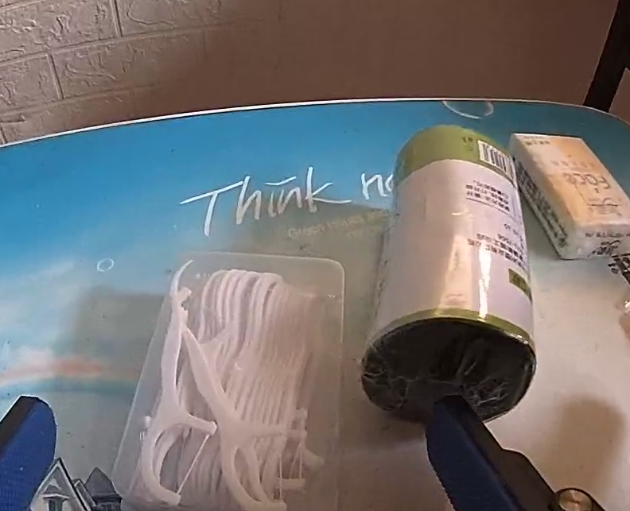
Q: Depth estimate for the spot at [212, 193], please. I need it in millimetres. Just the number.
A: 203
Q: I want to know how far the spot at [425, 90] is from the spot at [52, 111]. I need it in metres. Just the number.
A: 0.531
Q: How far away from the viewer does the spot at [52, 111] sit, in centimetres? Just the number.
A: 57.8
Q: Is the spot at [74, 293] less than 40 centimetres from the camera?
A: yes
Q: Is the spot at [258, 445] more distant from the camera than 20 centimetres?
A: no
